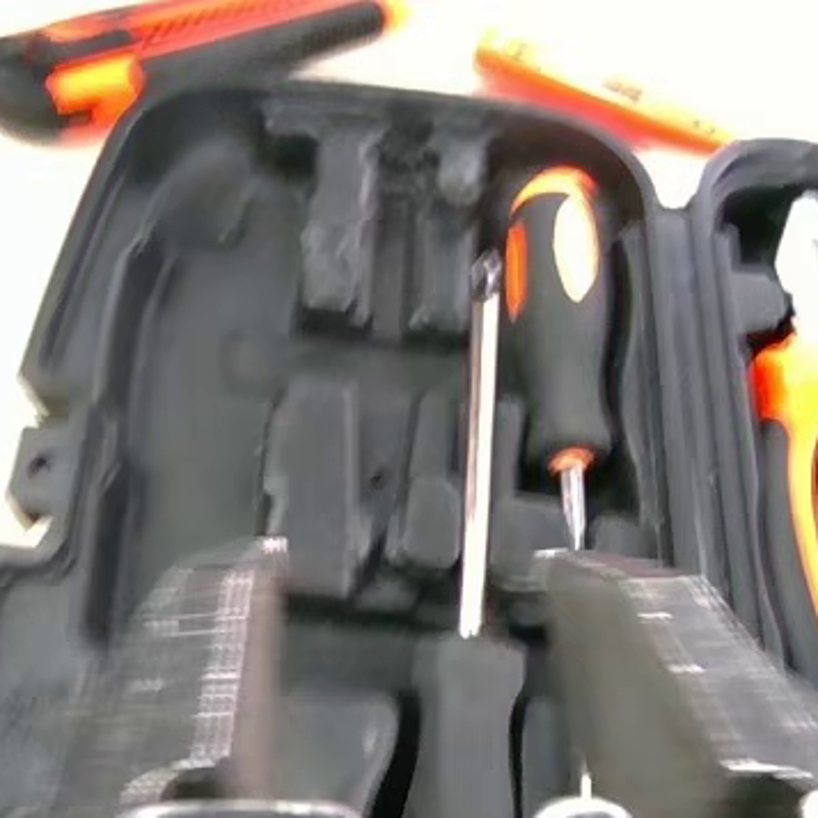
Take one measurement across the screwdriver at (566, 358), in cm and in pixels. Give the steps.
True size ≈ 1.9 cm
Endpoints: (516, 360), (603, 357)
Size in pixels = √((603 - 516)² + (360 - 357)²) = 87 px
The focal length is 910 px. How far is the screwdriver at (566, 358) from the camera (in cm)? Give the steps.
Distance from the camera = focal length × true size / size in pixels = 910 × 1.9 / 87 = 19.9 cm
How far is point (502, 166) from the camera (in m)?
0.234
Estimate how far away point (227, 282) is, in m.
0.224
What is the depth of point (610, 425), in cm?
20.0
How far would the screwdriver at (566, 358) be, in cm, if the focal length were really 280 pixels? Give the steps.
Distance from the camera = focal length × true size / size in pixels = 280 × 1.9 / 87 = 6.1 cm
